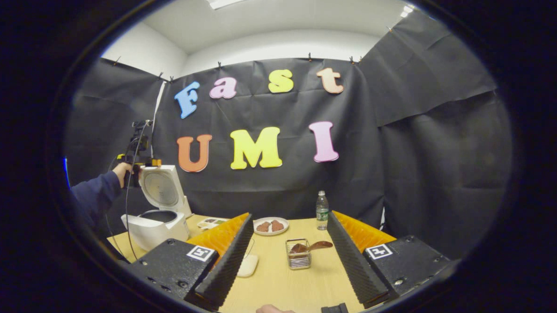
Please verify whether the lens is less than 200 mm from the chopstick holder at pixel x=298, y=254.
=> Nope.
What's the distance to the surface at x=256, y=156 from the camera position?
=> 1006 mm.
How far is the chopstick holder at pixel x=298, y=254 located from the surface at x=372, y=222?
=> 911 mm.
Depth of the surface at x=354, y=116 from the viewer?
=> 976 mm.
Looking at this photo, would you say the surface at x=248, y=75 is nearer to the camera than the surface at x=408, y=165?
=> Nope.
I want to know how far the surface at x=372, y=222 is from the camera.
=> 906 mm.
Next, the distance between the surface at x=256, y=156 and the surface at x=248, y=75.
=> 754 mm.
